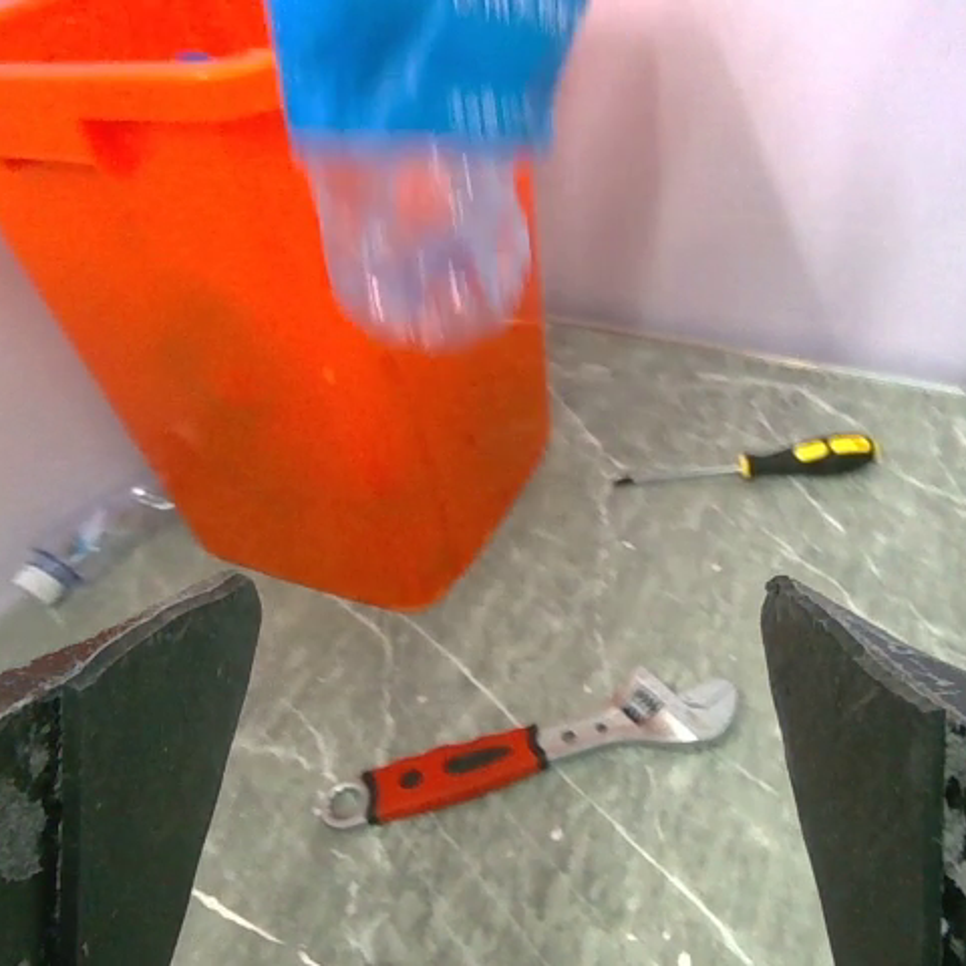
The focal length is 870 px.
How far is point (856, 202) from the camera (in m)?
0.728
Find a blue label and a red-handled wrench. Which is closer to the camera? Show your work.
Blue label: pixel (405, 71), depth ≈ 15.9 cm
Red-handled wrench: pixel (655, 715), depth ≈ 52.3 cm
Comparison: 15.9 < 52.3
Closer: blue label
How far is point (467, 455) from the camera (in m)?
0.605
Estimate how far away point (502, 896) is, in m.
0.468
